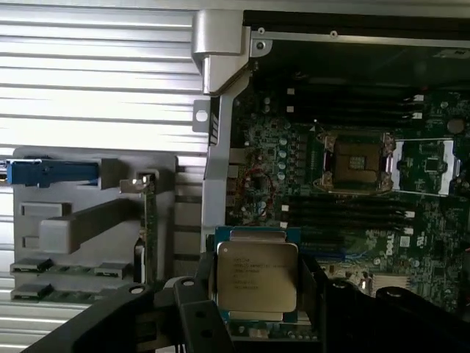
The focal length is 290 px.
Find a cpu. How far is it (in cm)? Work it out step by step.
Position in the image: (256, 276)
Edge pixels: (255, 321), (257, 227)
Apparent span = sqrt((257 - 255)**2 + (321 - 227)**2) = 94 px
Physical span ~ 4.4 cm
Distance from the camera = focal length * physical span / apparent span = 290 * 4.4 / 94 = 13.6 cm
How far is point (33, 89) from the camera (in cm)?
37.6
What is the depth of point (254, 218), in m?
0.366
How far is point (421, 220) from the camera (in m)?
0.360
